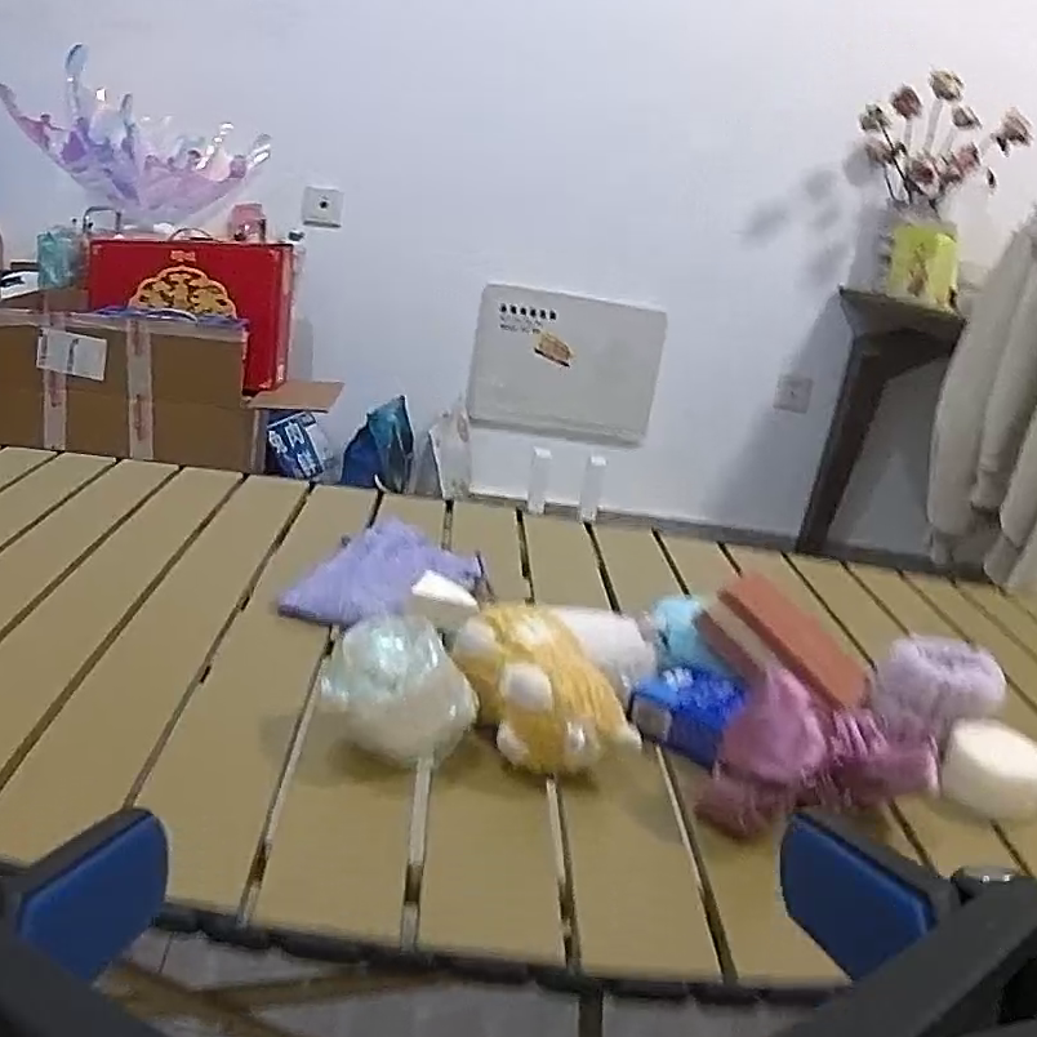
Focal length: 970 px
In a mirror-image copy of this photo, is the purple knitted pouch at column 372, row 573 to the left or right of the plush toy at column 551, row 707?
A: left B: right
B
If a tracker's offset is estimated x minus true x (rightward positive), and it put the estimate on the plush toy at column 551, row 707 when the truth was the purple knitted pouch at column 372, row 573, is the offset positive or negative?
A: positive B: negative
A
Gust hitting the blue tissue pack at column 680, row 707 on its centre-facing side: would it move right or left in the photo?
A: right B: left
A
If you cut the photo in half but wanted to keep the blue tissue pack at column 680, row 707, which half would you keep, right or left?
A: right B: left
A
